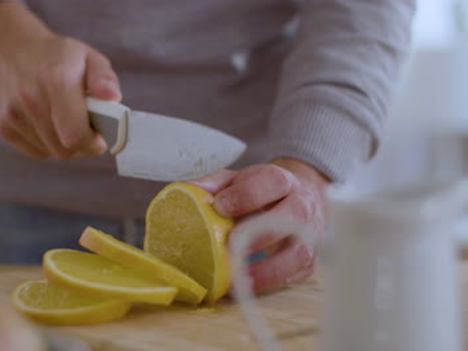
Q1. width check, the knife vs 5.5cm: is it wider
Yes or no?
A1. No.

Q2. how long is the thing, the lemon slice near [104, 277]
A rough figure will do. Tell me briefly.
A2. around 8cm

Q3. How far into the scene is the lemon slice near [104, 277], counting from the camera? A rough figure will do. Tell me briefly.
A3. 58cm or so.

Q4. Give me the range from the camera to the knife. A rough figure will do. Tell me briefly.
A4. Maybe 65cm.

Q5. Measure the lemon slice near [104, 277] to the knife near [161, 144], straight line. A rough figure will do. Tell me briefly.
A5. ~11cm

